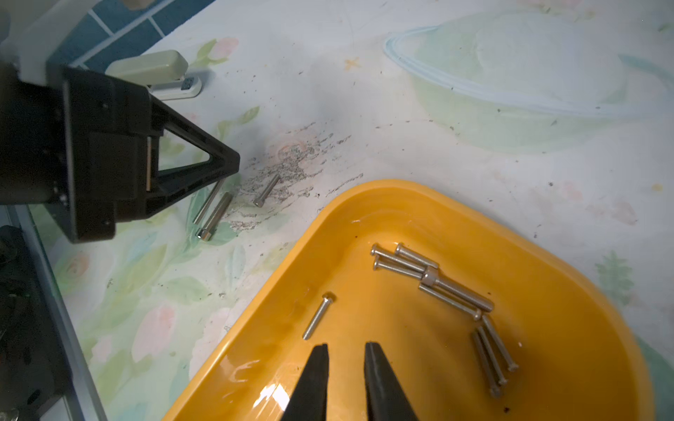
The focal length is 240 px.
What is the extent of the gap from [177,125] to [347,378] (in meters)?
0.188

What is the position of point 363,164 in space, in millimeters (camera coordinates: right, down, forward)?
(23, -50, 234)

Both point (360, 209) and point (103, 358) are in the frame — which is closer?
point (360, 209)

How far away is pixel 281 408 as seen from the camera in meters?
0.166

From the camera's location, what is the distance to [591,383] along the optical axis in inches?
4.63

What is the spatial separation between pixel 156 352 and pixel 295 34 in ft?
1.242

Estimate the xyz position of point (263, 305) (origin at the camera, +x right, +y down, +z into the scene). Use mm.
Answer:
(-44, 47, 136)

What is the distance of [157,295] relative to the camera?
21.4cm

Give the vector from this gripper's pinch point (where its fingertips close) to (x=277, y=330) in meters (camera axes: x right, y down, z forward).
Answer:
(-0.044, 0.021, 0.067)

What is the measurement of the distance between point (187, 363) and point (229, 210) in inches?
4.94

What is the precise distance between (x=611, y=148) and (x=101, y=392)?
1.530 ft

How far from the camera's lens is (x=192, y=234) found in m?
0.232

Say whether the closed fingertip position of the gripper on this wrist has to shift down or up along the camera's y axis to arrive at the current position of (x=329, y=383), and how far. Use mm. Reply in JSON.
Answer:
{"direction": "down", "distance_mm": 58}

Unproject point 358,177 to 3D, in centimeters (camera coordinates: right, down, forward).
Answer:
(1.8, -3.7, 22.9)

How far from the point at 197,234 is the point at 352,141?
0.577ft

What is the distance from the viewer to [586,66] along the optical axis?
0.780 feet

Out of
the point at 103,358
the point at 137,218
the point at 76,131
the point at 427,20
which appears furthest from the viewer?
the point at 427,20

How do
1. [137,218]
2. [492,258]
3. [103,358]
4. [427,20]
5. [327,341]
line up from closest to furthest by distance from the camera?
1. [137,218]
2. [492,258]
3. [327,341]
4. [103,358]
5. [427,20]

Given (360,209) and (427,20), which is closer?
(360,209)

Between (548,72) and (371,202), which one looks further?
(548,72)

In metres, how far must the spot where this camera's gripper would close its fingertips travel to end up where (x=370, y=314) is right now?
0.088

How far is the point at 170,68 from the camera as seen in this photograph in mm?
282

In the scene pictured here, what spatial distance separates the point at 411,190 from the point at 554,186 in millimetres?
142

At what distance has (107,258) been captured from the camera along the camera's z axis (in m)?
0.237

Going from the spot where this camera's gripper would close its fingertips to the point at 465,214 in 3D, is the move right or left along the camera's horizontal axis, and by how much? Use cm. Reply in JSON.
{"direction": "right", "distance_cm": 7.3}

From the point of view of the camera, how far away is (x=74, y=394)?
7.60 inches

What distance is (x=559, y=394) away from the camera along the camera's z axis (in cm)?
13.3
